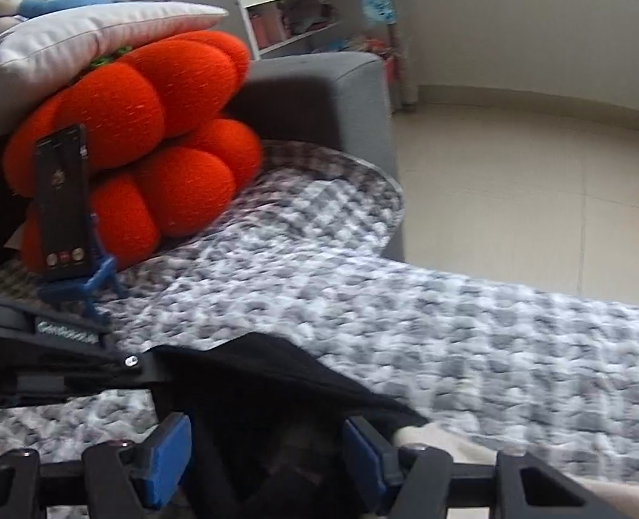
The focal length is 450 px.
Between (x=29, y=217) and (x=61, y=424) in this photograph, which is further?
(x=29, y=217)

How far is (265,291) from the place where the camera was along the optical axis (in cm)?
39.8

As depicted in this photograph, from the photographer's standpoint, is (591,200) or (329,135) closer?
(329,135)

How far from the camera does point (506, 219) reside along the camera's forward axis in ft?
3.804

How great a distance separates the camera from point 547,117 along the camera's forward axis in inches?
66.79

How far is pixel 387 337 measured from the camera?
1.112ft

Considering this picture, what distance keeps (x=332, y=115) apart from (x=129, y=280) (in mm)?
342

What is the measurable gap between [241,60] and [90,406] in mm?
469

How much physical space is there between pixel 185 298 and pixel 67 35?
1.126 ft

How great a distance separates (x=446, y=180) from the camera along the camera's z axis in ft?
4.545

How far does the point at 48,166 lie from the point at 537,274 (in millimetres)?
973

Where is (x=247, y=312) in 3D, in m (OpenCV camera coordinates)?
(-0.060, 0.044, 0.375)

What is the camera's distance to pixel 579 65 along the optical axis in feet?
5.097

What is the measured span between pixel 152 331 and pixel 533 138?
5.243 feet

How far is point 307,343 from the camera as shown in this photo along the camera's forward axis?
1.128ft

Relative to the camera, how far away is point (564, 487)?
0.070m

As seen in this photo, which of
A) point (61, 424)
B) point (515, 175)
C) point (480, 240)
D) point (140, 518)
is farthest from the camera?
point (515, 175)

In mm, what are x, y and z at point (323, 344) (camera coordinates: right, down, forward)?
(4, 65, 342)

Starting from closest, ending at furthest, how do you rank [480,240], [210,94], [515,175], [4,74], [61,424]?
[61,424]
[4,74]
[210,94]
[480,240]
[515,175]

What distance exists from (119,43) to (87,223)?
0.865 feet

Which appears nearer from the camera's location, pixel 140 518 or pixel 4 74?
pixel 140 518

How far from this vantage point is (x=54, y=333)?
167 millimetres

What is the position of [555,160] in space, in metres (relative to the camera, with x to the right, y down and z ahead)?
(0.824, -0.362, 1.392)
